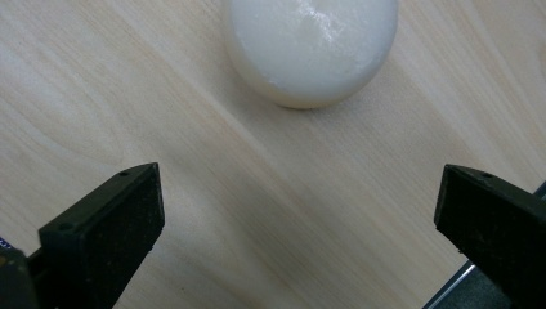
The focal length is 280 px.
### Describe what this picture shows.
A smooth whitish object sits on a light wood-grain surface, with two black gripper fingers reaching in from the lower left and right.

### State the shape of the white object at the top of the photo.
Round, with smoothly curved edges

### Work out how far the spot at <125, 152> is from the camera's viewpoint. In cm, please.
13.0

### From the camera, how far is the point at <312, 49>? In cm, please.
9.5

